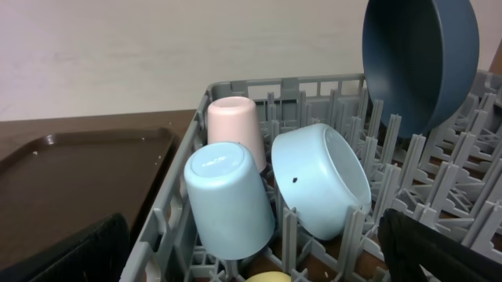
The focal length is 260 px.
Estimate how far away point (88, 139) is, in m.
0.516
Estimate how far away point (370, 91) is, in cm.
40.1
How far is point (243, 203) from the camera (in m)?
0.196
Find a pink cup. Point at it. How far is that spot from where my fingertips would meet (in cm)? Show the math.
Where the fingertips would meet: at (248, 233), depth ≈ 9.5 cm
Pink cup: at (232, 116), depth ≈ 27.7 cm
Ahead = object depth - fingertip depth = 27.7 - 9.5 = 18.2 cm
Right of the fingertips ≈ -1.7 cm
Down from the fingertips ≈ -6.1 cm
Straight-line distance = sqrt(ahead^2 + right^2 + down^2) = sqrt(18.2^2 + (-1.7)^2 + (-6.1)^2) = 19.3 cm
